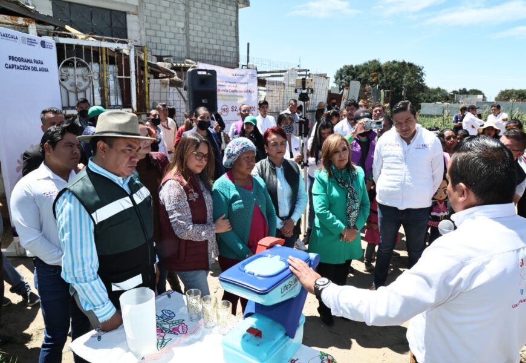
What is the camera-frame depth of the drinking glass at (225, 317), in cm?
161.8
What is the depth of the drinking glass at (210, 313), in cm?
163.1
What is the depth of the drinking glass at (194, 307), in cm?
168.5
